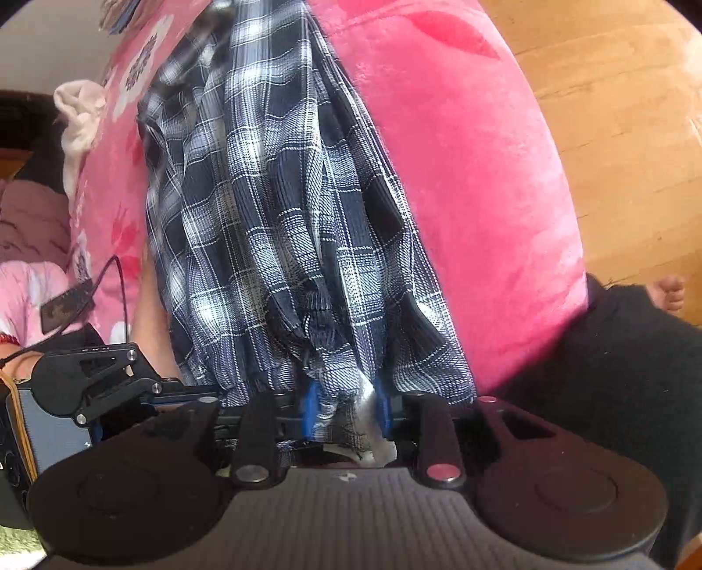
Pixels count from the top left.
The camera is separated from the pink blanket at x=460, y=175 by 155 millimetres.
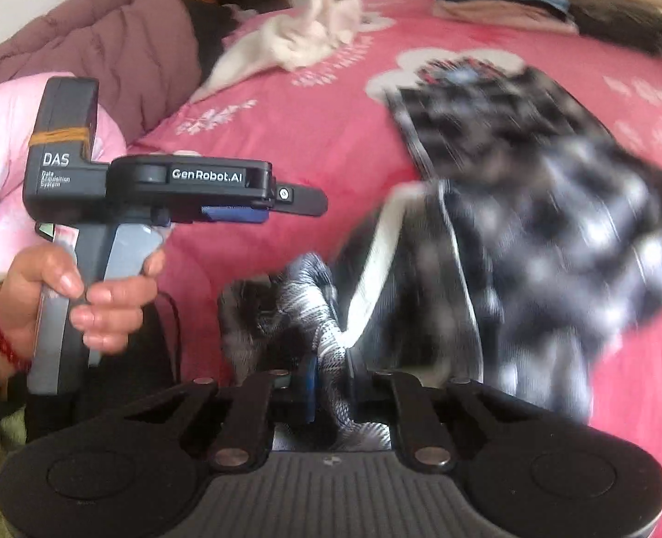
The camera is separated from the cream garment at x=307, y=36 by 578 millimetres.
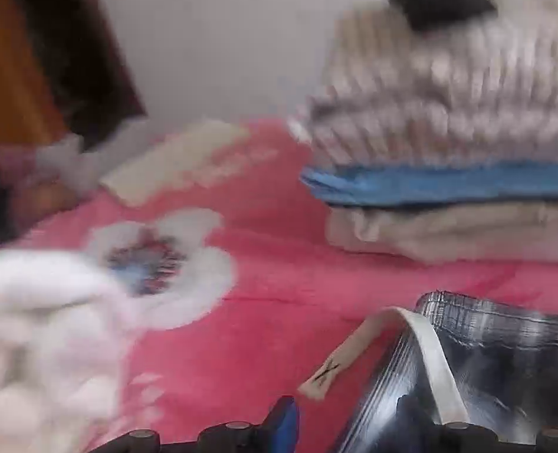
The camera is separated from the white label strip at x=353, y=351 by 250 millimetres.
